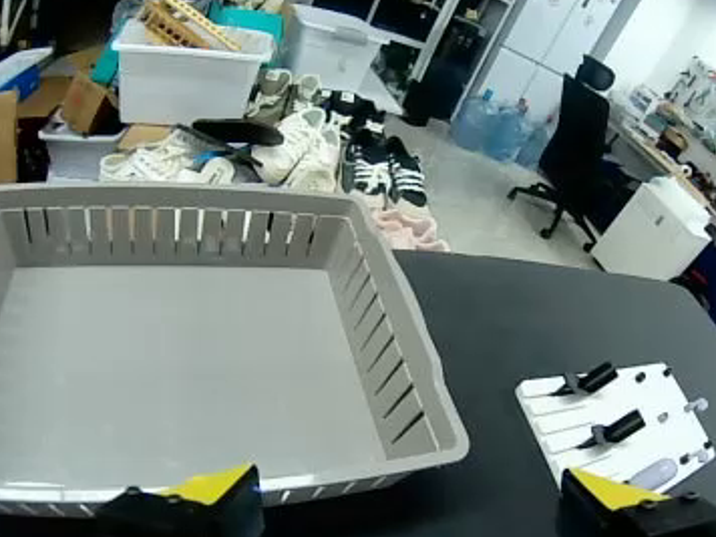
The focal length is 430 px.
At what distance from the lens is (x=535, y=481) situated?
29.8cm

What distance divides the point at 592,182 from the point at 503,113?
968 millimetres

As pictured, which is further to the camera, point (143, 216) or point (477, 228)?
point (477, 228)

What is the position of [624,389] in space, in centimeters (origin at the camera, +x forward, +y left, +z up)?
(40.4, -30.5, -13.4)

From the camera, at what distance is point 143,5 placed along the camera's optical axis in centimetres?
88.9

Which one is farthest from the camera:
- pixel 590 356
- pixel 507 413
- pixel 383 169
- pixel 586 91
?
pixel 586 91

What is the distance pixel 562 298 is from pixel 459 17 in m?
3.005

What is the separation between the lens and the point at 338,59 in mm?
1283

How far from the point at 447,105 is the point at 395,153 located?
2.493 meters

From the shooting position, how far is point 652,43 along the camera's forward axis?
2736mm

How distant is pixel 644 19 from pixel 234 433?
13.460 ft

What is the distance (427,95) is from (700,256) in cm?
231.7

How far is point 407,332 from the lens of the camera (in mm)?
281

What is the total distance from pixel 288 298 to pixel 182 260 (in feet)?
0.339

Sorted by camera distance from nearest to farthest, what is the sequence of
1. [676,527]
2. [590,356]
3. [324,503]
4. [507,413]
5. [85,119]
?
[676,527] → [324,503] → [507,413] → [590,356] → [85,119]

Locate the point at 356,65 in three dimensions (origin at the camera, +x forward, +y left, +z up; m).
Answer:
(1.326, 0.022, 0.690)

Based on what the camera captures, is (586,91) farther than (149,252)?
Yes

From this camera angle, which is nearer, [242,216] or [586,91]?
[242,216]

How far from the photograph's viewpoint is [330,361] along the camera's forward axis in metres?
0.337

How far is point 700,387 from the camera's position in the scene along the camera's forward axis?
47.8 cm

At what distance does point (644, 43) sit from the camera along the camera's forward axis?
2744 mm

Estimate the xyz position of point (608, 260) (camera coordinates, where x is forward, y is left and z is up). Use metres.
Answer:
(2.272, -1.514, 0.081)

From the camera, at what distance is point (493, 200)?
253.1 cm
